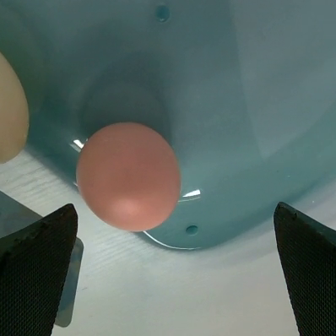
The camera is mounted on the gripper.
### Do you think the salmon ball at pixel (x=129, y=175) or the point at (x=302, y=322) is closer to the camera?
The point at (x=302, y=322)

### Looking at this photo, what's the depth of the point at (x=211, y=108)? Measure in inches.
6.8 inches

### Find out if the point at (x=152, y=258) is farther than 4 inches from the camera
Yes

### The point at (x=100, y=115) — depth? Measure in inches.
6.6 inches

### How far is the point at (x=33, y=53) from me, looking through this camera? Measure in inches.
5.8 inches

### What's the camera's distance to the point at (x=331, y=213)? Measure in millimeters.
230 millimeters

